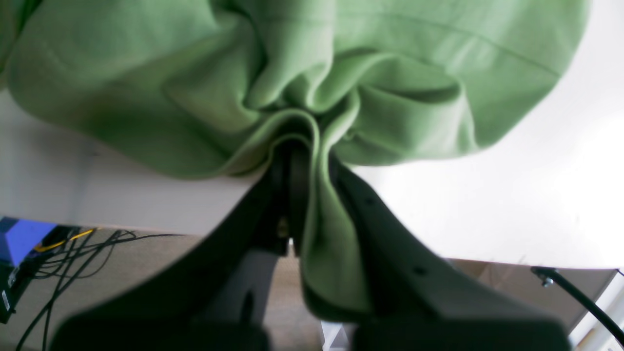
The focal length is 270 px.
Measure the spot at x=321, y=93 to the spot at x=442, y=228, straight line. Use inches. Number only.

4.3

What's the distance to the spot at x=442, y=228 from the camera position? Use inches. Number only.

6.2

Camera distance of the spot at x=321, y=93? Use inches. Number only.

4.1

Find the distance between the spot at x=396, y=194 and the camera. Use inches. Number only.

5.4

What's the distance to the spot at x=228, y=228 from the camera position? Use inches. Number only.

2.8

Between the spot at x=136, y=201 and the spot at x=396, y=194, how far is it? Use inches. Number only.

4.9

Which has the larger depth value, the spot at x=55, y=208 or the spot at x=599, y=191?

spot at x=599, y=191

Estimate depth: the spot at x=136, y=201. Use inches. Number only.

4.7

